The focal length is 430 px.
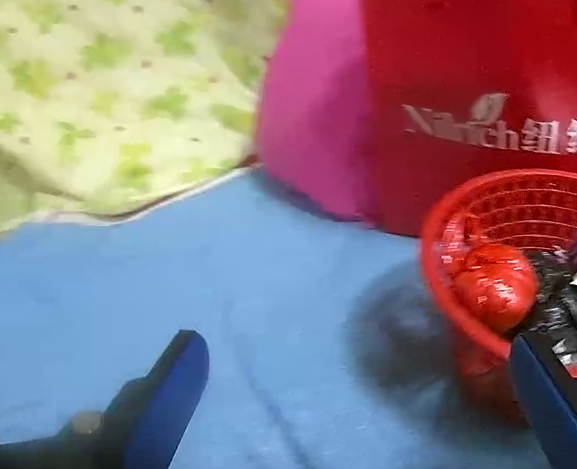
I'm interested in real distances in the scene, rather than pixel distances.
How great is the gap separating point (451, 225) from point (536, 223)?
4.56 inches

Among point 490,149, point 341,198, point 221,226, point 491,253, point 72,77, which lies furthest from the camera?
point 72,77

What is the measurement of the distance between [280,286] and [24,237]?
52.3 centimetres

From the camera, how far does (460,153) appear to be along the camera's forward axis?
0.42 m

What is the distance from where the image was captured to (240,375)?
0.42 meters

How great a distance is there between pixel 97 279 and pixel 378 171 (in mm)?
472

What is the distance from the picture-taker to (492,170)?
404 mm

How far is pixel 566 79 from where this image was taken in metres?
0.30

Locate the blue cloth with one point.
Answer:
(218, 370)

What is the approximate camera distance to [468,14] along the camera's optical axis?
314mm

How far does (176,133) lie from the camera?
0.96m

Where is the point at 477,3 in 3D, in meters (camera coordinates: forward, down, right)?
(0.302, -0.200, 0.155)

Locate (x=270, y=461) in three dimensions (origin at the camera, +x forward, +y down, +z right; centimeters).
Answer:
(33.0, 19.3, -2.2)

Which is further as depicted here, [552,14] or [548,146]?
[548,146]

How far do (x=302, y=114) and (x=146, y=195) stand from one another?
443 millimetres

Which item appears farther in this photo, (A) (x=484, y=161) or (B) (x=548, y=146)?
(A) (x=484, y=161)

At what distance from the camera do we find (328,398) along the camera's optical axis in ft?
1.22

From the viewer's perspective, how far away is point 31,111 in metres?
0.87
